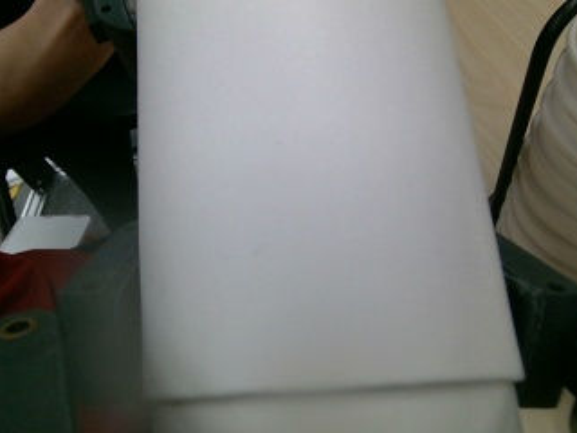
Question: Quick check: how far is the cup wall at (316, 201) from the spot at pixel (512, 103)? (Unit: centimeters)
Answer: I get 30.5cm.

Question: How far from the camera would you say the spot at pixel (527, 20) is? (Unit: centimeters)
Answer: About 36.2cm.

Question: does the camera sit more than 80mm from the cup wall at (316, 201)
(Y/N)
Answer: N.

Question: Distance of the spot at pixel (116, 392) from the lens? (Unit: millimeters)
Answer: Close to 66mm.

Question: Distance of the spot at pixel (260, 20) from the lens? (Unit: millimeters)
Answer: Somewhere near 66mm.

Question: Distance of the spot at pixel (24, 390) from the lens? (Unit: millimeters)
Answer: It's 50mm away.

